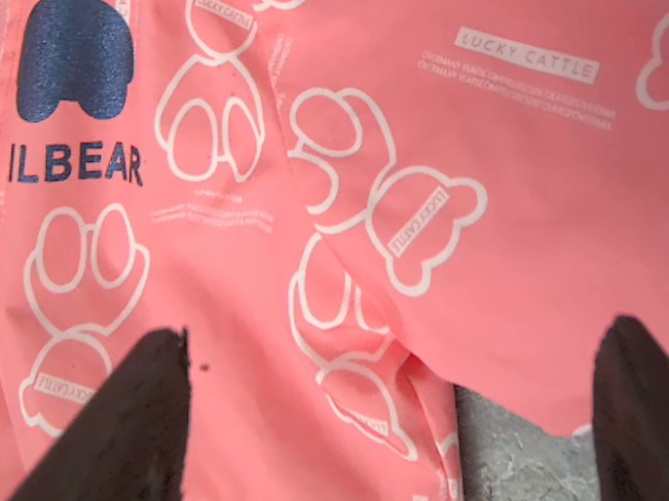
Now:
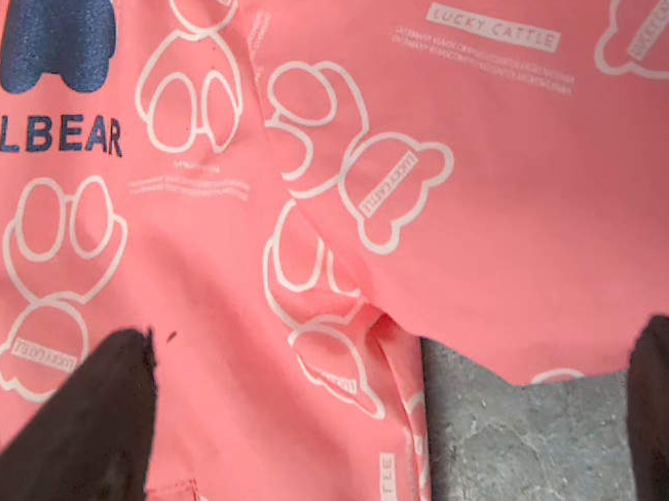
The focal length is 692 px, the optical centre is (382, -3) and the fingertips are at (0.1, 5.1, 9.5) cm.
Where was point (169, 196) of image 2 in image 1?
[191, 225]
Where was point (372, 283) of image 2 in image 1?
[402, 324]
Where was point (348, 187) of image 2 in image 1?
[376, 223]
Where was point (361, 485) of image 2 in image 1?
out of view
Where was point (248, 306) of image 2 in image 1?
[274, 340]
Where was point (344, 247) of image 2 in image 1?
[372, 285]
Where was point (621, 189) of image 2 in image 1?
[667, 233]
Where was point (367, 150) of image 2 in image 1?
[395, 184]
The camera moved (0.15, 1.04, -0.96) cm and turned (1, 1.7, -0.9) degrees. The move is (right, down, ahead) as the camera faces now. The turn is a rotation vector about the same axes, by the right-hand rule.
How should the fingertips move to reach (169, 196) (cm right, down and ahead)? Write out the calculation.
In image 1: (191, 225)
Lens distortion: small
Without the rotation = (191, 225) rotated by (-1, -1.7, 0.9) degrees = (164, 237)
Parallax in y = 237 - 196 = 41 px
Pixels from centre = 237 - (-3) = 240 px
Depth = (focal length * move down - pixels from centre * move ahead) / parallax = (692 * 1.04 - 240 * (-0.96)) / 41 = (719.68 - (-230.4)) / 41 = 950.08 / 41 = 23.2 cm
Right of the camera: about -7.2 cm
Down from the camera: about 6.2 cm
From the fingertips = (right, down, depth) - fingertips = (-7.2, 6.2, 23.2) - (0.1, 5.1, 9.5) = (-7.3, 1.1, 13.7) cm
If I closed now, would that point be between the fingertips? no
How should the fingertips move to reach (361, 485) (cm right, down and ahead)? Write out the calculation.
In image 1: out of view, so can't triangulate
Estimated depth: about 20.0 cm
Right of the camera: about -0.6 cm
Down from the camera: about 13.2 cm
From the fingertips = (right, down, depth) - fingertips = (-0.6, 13.2, 20.0) - (0.1, 5.1, 9.5) = (-0.7, 8.1, 10.5) cm
If I closed now, would that point be between the fingertips? no
